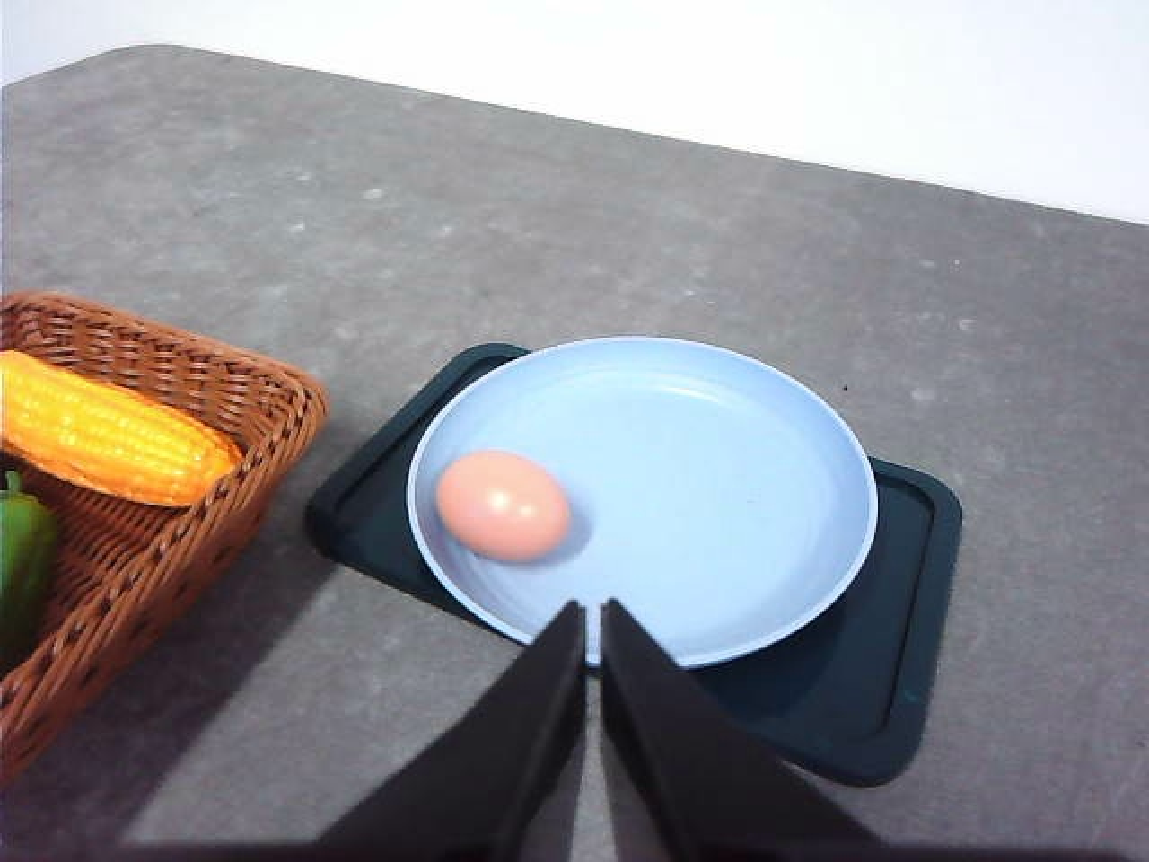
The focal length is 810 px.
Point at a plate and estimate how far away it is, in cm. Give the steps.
Pixel: (720, 489)
Edge pixels: (408, 495), (876, 505)
Size in the image = √((876 - 408)² + (505 - 495)²) = 468 px
Physical size ≈ 19.4 cm
Depth = focal length × physical size / size in the image = 810 × 19.4 / 468 = 33.6 cm
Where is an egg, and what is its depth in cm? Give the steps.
Pixel: (499, 503)
Edge pixels: (442, 475), (564, 536)
Size in the image = √((564 - 442)² + (536 - 475)²) = 136 px
Physical size ≈ 5.6 cm
Depth = focal length × physical size / size in the image = 810 × 5.6 / 136 = 33.4 cm
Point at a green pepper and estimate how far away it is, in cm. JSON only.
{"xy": [29, 530], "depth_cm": 30.3}
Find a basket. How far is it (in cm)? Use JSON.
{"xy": [133, 564], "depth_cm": 26.9}
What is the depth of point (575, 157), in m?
0.675
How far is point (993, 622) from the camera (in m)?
0.337
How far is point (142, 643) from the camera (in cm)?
30.7
